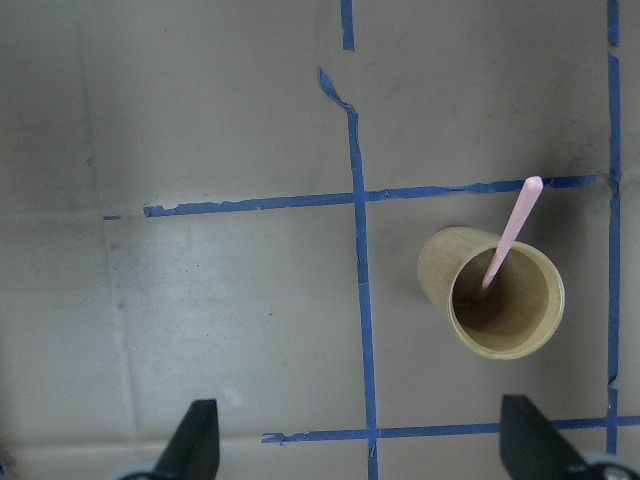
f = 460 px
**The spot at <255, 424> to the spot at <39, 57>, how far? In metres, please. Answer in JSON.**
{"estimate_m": 0.416}

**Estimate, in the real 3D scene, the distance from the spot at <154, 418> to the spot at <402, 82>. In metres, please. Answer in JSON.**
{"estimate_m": 0.416}

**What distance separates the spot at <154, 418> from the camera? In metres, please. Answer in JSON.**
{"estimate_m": 0.477}

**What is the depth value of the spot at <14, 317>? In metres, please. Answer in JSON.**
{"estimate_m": 0.470}

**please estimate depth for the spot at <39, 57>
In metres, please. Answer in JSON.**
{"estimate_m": 0.437}

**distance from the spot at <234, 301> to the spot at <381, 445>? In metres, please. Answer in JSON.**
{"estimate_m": 0.209}

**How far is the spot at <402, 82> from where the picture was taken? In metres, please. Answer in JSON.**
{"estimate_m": 0.426}

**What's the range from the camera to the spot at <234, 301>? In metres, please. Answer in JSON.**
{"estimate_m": 0.458}

